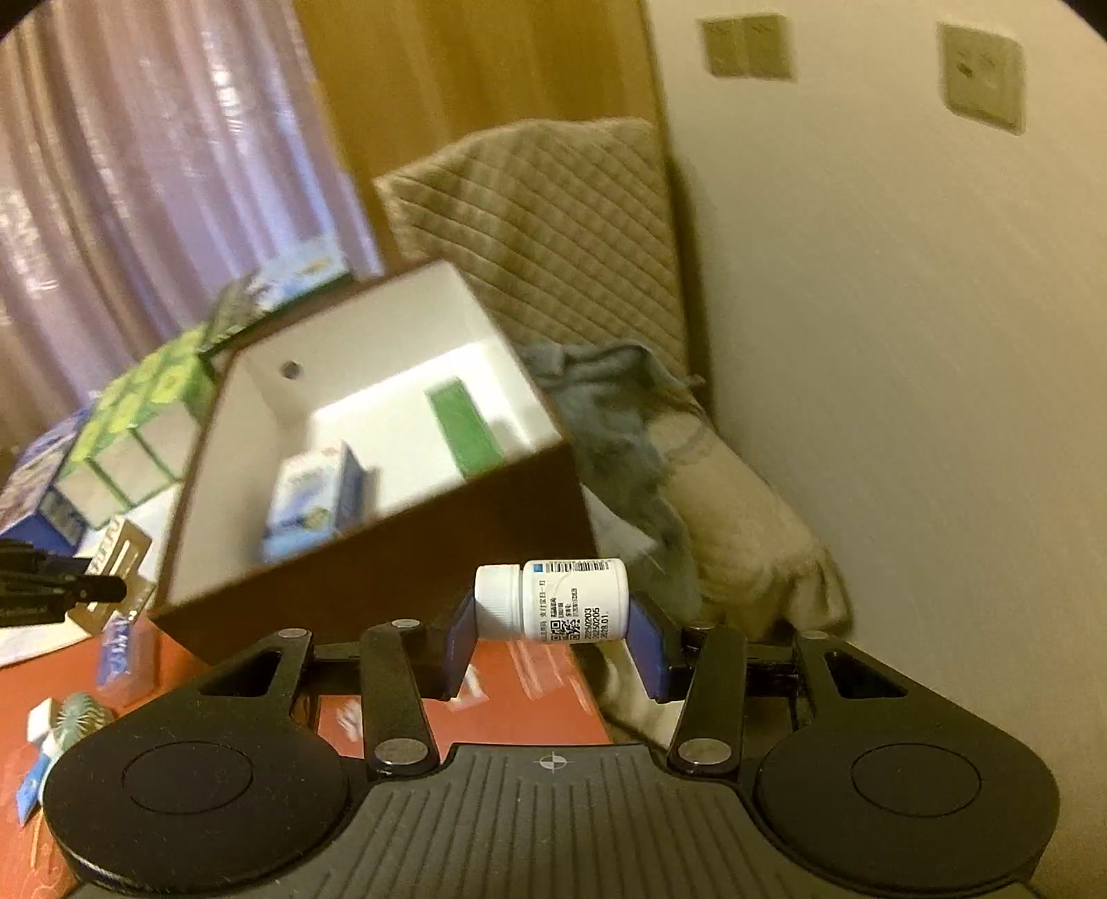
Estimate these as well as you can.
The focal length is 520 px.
Input: Say the depth of the blue carton seen at (317, 497). Use meters.
Output: 0.368
Input: I'd like the real length of the small white pill bottle seen at (559, 600), please. Use meters.
Output: 0.038
Input: Find the true width of the small white pill bottle seen at (559, 600). Use meters.
Output: 0.021
Input: What is the Euclidean distance between the blue carton seen at (317, 497) and the quilted tan cover seen at (551, 216) (meters)?
Output: 0.540
Input: Depth of the small white pill bottle seen at (559, 600) from the viewer (meters)?
Output: 0.127
Input: What distance is the quilted tan cover seen at (551, 216) from the camera at (meters)?
Output: 0.689
